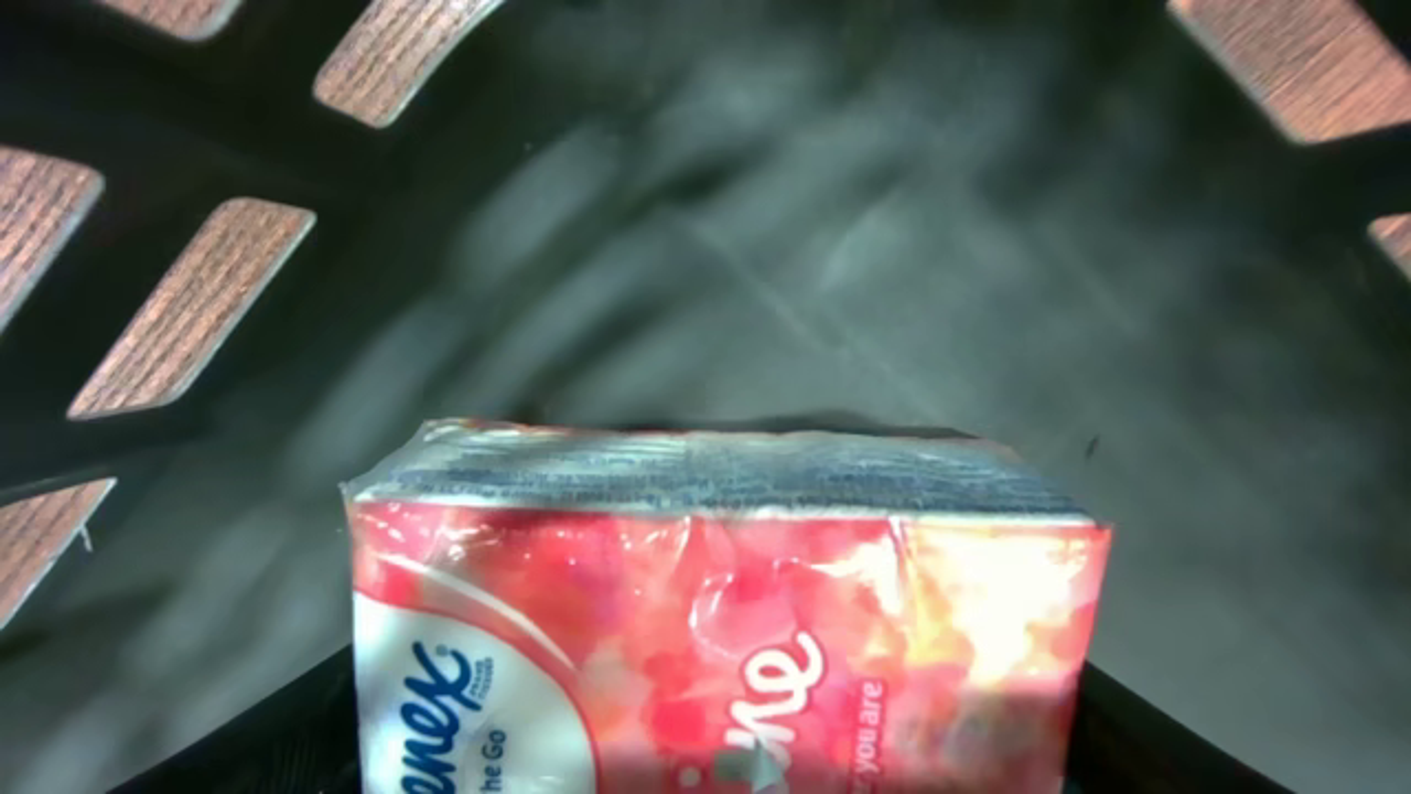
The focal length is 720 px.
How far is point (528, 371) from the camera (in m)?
0.093
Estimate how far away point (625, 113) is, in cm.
8.6
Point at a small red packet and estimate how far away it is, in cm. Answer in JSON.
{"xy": [693, 614], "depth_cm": 6.1}
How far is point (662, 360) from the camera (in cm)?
9.4
